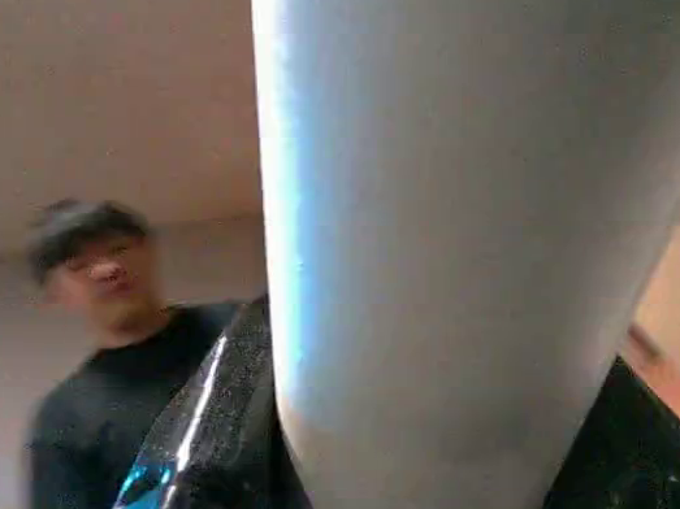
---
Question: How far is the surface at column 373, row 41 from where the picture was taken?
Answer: 4.1 cm

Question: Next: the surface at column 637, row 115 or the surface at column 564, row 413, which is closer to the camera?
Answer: The surface at column 637, row 115

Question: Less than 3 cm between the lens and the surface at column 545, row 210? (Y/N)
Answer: N

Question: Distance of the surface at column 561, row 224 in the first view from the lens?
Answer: 4.5 cm

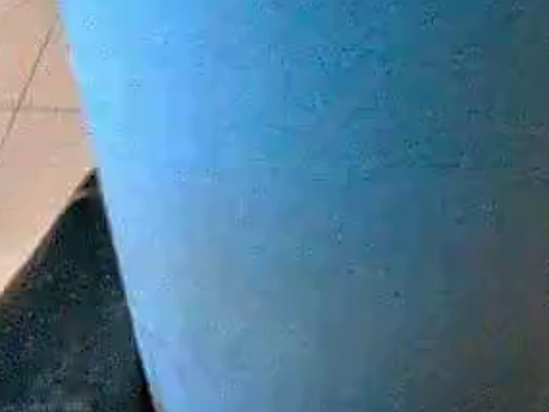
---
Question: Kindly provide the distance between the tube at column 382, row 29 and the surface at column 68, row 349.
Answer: 4.3 cm

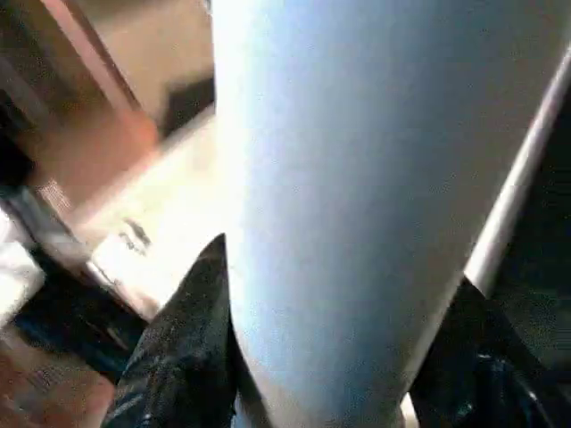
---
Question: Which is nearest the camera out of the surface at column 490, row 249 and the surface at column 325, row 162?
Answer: The surface at column 325, row 162

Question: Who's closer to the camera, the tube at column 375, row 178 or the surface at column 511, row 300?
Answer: The tube at column 375, row 178

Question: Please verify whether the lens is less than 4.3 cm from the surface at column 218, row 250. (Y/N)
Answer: N

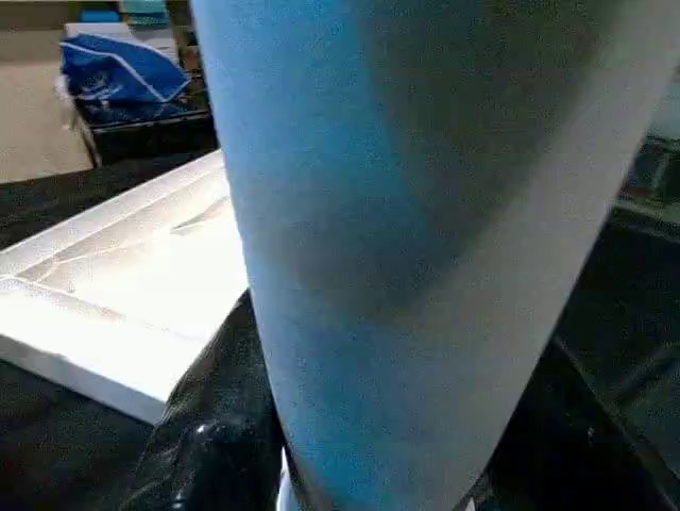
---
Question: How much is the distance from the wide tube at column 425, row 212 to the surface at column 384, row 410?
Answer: 3.1 cm

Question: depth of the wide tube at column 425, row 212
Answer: 4.5 cm

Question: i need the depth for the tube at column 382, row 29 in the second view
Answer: 4.3 cm

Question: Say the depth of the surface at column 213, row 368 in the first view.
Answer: 7.5 cm

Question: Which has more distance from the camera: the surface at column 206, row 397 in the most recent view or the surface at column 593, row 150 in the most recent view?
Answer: The surface at column 206, row 397 in the most recent view

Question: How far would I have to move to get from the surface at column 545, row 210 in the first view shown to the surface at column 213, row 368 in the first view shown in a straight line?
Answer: 5.1 cm

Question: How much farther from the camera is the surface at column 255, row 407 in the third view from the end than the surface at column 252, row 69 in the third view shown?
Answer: 2.2 cm

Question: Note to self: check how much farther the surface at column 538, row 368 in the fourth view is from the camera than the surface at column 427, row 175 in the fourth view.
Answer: 2.9 cm

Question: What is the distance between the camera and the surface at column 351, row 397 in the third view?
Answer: 6.8 cm

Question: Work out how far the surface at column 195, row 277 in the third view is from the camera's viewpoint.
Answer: 7.8 cm

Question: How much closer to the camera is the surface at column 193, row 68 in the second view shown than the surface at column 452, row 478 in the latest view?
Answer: 2.4 cm

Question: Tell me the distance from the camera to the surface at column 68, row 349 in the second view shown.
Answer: 7.0 cm

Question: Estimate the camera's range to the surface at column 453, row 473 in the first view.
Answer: 6.4 cm

